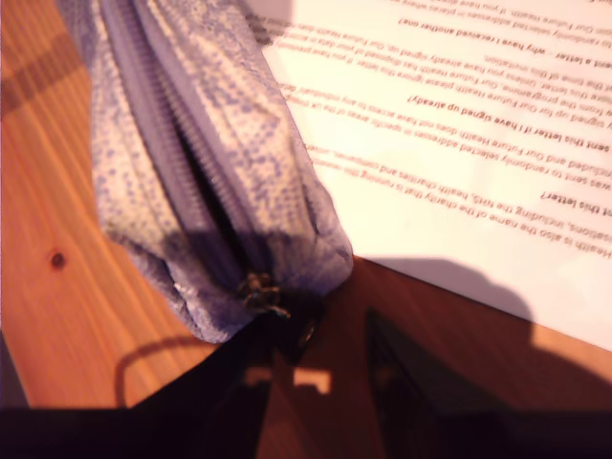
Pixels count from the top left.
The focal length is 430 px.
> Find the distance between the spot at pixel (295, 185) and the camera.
9.6 centimetres
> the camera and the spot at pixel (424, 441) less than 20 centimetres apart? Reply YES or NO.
YES
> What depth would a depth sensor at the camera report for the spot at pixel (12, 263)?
18.1 centimetres
